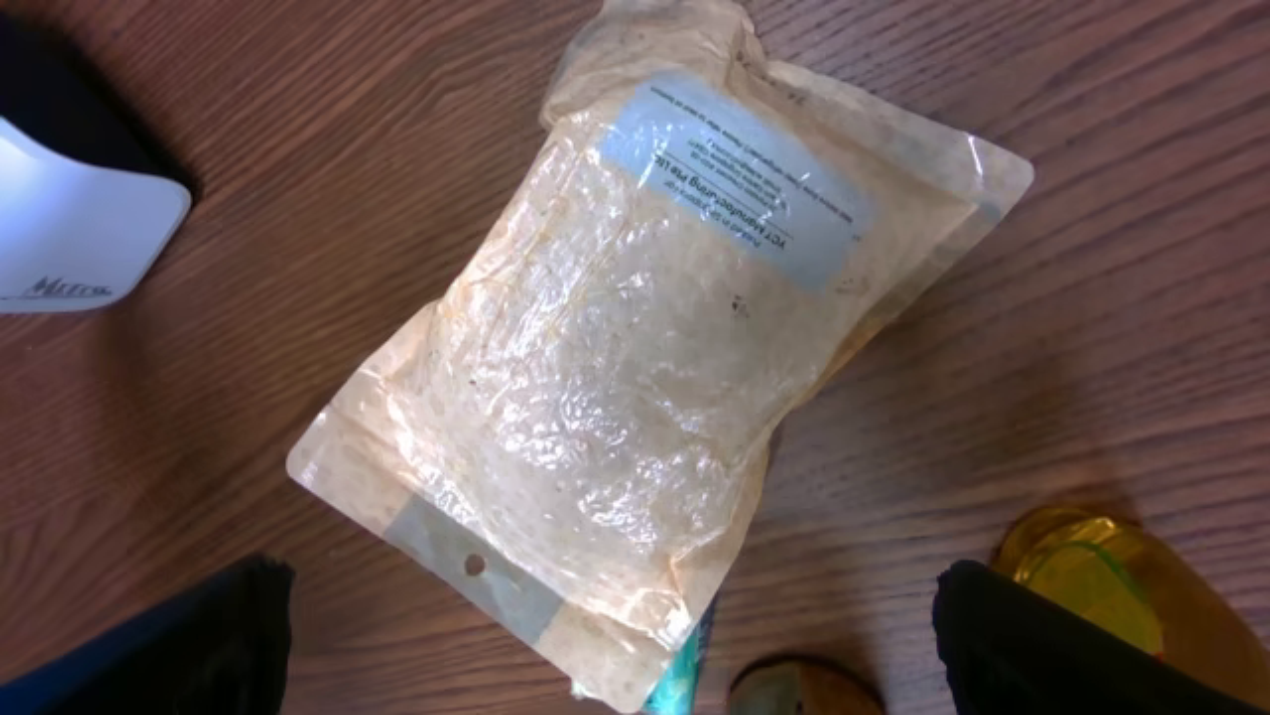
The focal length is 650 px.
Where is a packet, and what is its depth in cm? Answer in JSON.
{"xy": [747, 207], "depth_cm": 18.7}
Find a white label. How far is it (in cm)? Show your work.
Location: (703, 151)
Opposite edges: (627, 105), (852, 244)
Span in the image = √((852 − 627)² + (244 − 105)²) = 264 px
True span ≈ 7.6 cm
Distance = focal length × true span ÷ span in the image = 650 × 7.6 ÷ 264 = 18.7 cm
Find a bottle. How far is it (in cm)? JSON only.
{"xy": [1086, 559], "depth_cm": 19.3}
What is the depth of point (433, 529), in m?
0.233
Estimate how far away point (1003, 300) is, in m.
0.207
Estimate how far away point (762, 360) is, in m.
0.198
